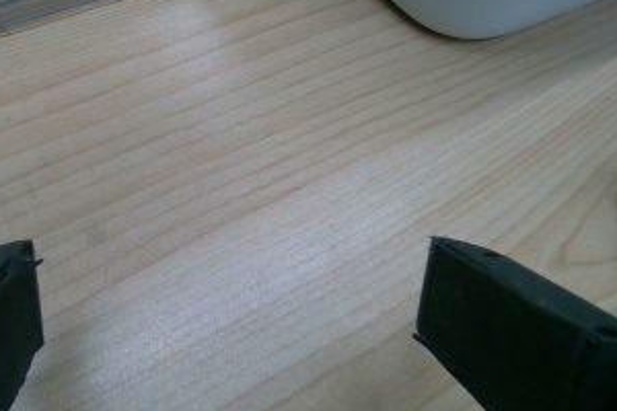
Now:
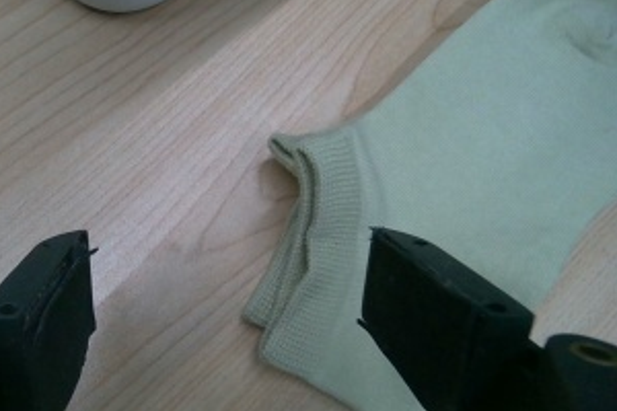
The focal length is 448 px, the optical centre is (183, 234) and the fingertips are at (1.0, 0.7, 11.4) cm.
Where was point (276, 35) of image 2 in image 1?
[616, 80]
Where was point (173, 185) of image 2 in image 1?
[524, 193]
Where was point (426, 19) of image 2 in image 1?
out of view
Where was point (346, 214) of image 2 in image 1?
out of view
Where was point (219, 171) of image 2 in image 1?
[572, 189]
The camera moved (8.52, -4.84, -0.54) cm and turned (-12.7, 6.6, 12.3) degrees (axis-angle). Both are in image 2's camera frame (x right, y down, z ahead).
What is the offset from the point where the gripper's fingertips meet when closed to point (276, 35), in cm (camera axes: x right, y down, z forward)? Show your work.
Match in image 1: (616, 80)
Lens distortion: small
Corrected for the turn = (616, 80) rotated by (12.7, -6.6, -12.3) degrees = (519, -110)
Parallax in x = 519 - 276 = 243 px
Pixels from centre = 519 - 183 = 336 px
Depth = (focal length * move right - pixels from centre * move ahead) / parallax = (448 * 8.52 - 336 * (-0.54)) / 243 = (3816.96 - (-181.44)) / 243 = 3998.4 / 243 = 16.5 cm
Right of the camera = (x - centre x) * depth / focal length = (276 - 183) * 16.5 / 448 = 3.4 cm
Down from the camera = (y - centre y) * depth / focal length = (35 - 234) * 16.5 / 448 = -7.3 cm
From the fingertips = (right, down, depth) - fingertips = (3.4, -7.3, 16.5) - (1.0, 0.7, 11.4) = (2.4, -8.0, 5.1) cm
Is that point where the fingertips would close? no
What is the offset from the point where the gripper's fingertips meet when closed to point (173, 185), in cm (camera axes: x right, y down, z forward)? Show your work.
Match in image 1: (524, 193)
Lens distortion: small
Corrected for the turn = (524, 193) rotated by (12.7, -6.6, -12.3) degrees = (440, 30)
Parallax in x = 440 - 173 = 267 px
Pixels from centre = 440 - 183 = 257 px
Depth = (focal length * move right - pixels from centre * move ahead) / parallax = (448 * 8.52 - 257 * (-0.54)) / 267 = (3816.96 - (-138.78)) / 267 = 3955.74 / 267 = 14.8 cm
Right of the camera = (x - centre x) * depth / focal length = (173 - 183) * 14.8 / 448 = -0.3 cm
Down from the camera = (y - centre y) * depth / focal length = (185 - 234) * 14.8 / 448 = -1.6 cm
From the fingertips = (right, down, depth) - fingertips = (-0.3, -1.6, 14.8) - (1.0, 0.7, 11.4) = (-1.3, -2.3, 3.4) cm
Is that point where the fingertips would close? no
